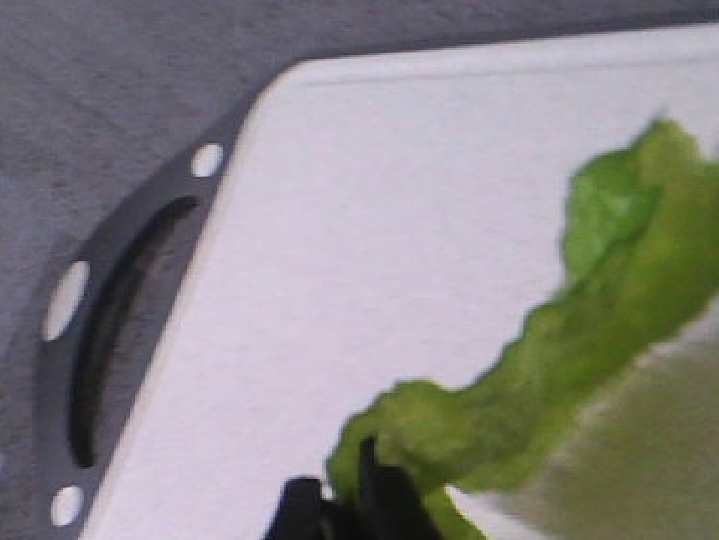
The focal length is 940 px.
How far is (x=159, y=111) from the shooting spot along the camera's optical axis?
1.466 feet

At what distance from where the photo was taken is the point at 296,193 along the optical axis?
0.342 m

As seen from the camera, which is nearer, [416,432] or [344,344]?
[416,432]

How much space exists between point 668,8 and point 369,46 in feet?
0.376

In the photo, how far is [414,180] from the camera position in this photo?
0.303 meters

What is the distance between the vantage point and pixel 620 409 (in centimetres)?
21.9

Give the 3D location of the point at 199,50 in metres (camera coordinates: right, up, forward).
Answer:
(-0.076, 0.104, 0.446)

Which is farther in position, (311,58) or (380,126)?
(311,58)

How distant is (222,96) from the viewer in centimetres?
41.6

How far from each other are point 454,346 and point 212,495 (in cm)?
10.0

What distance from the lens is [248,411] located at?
31.0cm

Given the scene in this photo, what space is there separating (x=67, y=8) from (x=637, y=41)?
41.2 cm

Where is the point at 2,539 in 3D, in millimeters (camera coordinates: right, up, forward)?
(-147, -111, 384)

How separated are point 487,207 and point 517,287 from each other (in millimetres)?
31

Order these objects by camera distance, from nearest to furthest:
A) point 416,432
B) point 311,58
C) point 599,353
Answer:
point 416,432 → point 599,353 → point 311,58

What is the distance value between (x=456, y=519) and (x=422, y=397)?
0.079 feet

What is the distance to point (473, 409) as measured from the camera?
0.510 ft

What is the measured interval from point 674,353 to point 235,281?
0.570ft

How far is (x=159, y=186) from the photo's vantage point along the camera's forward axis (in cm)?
39.6

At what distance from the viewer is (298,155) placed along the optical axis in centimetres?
35.0

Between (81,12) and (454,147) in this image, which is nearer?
(454,147)

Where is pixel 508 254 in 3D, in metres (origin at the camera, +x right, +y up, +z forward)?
(0.042, 0.004, 0.266)

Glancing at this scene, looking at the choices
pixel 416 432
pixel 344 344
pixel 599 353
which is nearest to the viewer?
pixel 416 432
